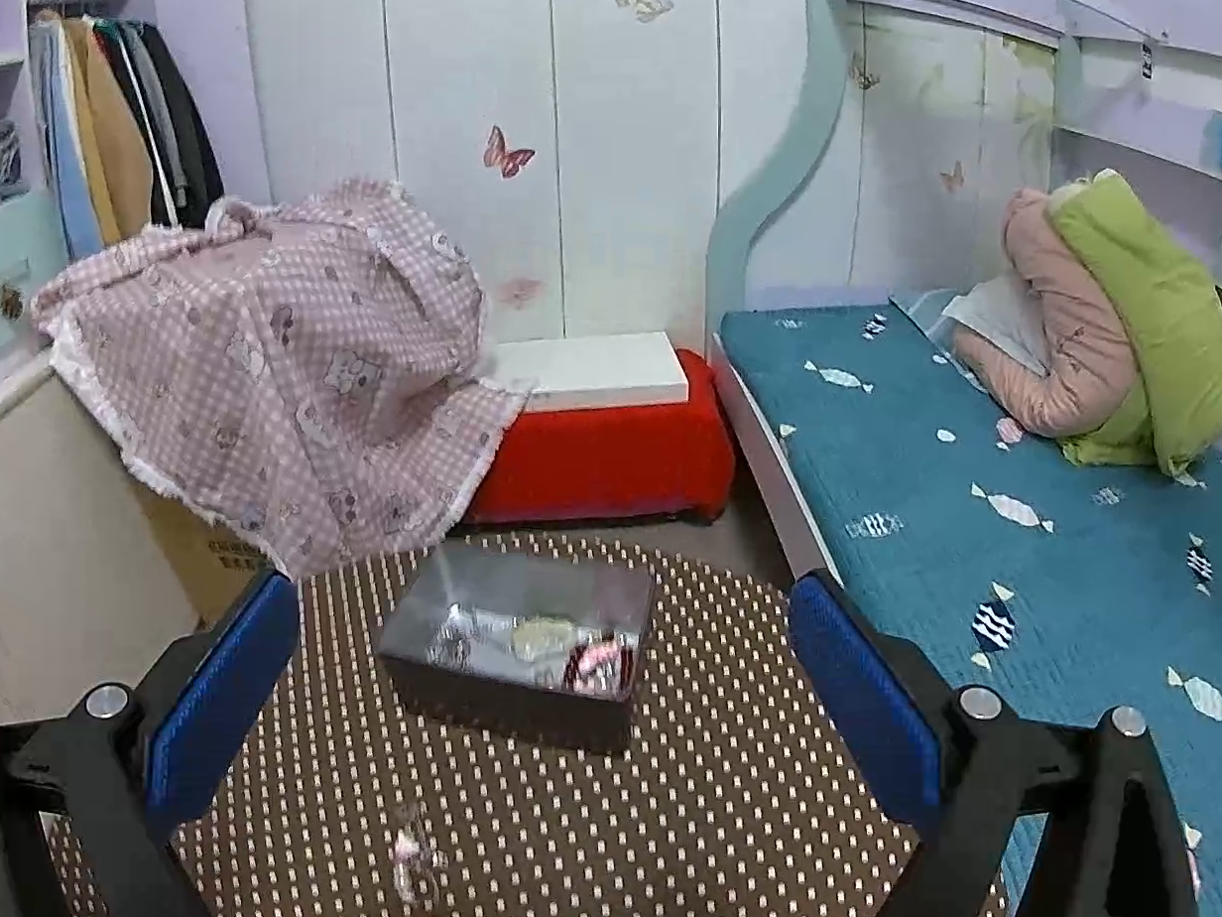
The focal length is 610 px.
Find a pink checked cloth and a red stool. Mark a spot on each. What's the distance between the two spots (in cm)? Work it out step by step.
Pink checked cloth: pixel (275, 368), depth ≈ 83.4 cm
Red stool: pixel (617, 461), depth ≈ 138.5 cm
Difference across the image ≈ 59.0 cm
Depth difference = 138.5 - 83.4 = 55.1 cm
Total distance = √(difference across the image² + depth difference²) = √(59.0² + 55.1²) = 80.7 cm
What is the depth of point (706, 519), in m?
1.507
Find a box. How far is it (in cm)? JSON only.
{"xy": [484, 641], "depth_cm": 39.1}
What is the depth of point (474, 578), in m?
0.391
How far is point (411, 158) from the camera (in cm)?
140.3
